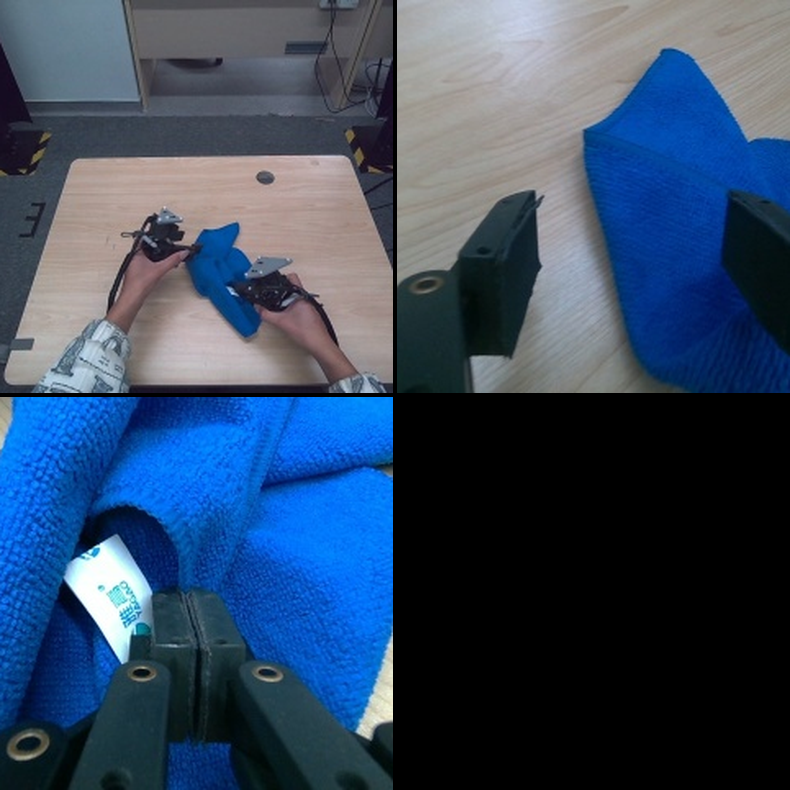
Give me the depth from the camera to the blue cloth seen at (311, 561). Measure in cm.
10.4
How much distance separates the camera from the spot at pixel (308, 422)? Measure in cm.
14.4
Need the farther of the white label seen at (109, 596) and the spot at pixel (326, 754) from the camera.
white label seen at (109, 596)
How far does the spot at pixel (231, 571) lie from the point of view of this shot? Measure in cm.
11.1
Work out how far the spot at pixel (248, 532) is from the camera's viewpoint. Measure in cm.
11.8
